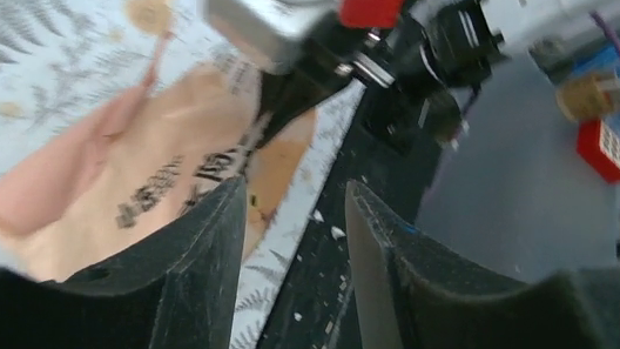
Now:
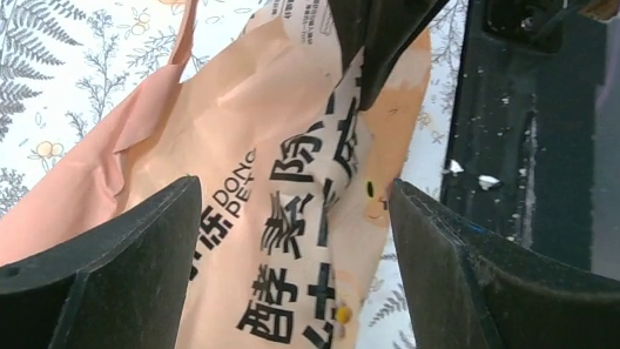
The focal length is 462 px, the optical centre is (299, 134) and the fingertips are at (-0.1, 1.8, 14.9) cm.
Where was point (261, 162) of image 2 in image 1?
[187, 164]
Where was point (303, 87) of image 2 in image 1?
[224, 122]
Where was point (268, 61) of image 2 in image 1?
[205, 99]
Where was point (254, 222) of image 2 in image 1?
[174, 201]
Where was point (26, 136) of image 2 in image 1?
out of view
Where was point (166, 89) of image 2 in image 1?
[137, 100]
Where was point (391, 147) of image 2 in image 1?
[276, 179]
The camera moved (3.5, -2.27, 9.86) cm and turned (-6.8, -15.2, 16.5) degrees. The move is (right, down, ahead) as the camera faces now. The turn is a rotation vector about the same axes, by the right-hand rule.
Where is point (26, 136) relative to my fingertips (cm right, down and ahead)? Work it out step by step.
Match in image 1: out of view, so can't triangulate
Estimated depth: about 29.9 cm
Right of the camera: about -17.9 cm
Down from the camera: about 0.1 cm
From the fingertips = (right, down, depth) - fingertips = (-17.9, 0.1, 29.9) - (-0.1, 1.8, 14.9) = (-17.8, -1.7, 15.0) cm
Between the fingers? no
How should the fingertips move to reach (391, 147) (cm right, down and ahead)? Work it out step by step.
Match in image 1: (276, 179)
Lens distortion: small
Without the rotation = (276, 179) rotated by (6.8, 15.2, -16.5) degrees = (405, 112)
Shift in y = 112 - 147 = -35 px
Pixels from centre = 112 - 134 = -22 px
Depth = (focal length * move down - pixels from centre * move ahead) / shift = (462 * (-2.27) - (-22) * 9.86) / (-35) = (-1048.74 - (-216.92)) / (-35) = -831.82 / (-35) = 23.8 cm
Right of the camera = (x - centre x) * depth / focal length = (391 - 299) * 23.8 / 462 = 4.7 cm
Down from the camera = (y - centre y) * depth / focal length = (147 - 134) * 23.8 / 462 = 0.7 cm
From the fingertips = (right, down, depth) - fingertips = (4.7, 0.7, 23.8) - (-0.1, 1.8, 14.9) = (4.8, -1.1, 8.9) cm
Between the fingers? no
